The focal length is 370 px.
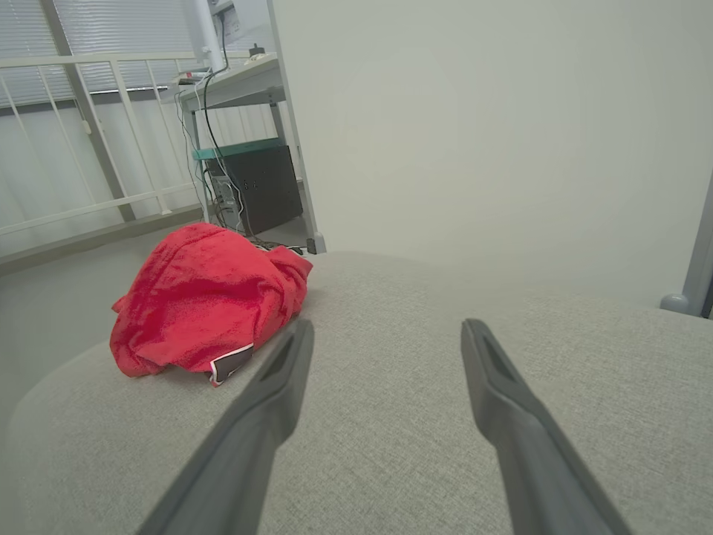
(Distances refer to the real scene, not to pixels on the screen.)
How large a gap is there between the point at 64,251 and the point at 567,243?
9.431ft

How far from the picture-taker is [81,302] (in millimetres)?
1909

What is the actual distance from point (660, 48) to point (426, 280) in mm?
469

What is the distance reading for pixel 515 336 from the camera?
30.4 centimetres

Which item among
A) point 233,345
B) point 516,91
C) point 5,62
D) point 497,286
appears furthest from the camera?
point 5,62

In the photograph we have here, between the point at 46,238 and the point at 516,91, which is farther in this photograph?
the point at 46,238

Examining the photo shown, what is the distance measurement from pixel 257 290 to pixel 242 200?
1.800 metres

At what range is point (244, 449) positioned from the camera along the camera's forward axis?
6.6 centimetres

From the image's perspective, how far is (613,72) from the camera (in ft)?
1.782

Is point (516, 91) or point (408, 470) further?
point (516, 91)

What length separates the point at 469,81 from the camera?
70.5cm

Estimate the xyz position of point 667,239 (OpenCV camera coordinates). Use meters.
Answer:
(0.501, -0.046, 0.555)

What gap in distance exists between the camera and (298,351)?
0.306 feet

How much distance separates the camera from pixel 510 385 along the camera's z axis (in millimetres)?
77

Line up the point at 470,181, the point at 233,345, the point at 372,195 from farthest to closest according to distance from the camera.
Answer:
the point at 372,195, the point at 470,181, the point at 233,345

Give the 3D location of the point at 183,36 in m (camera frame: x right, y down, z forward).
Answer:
(-1.067, -1.434, 2.440)

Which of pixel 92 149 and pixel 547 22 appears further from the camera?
pixel 92 149

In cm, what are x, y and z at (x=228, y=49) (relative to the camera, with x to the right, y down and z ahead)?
(-50.3, -86.1, 154.9)

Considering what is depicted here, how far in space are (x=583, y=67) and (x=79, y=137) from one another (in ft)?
8.855

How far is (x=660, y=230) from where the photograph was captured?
1.829ft

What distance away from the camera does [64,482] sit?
263 mm

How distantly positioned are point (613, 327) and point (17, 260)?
3.021 m

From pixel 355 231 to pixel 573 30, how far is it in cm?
67.4
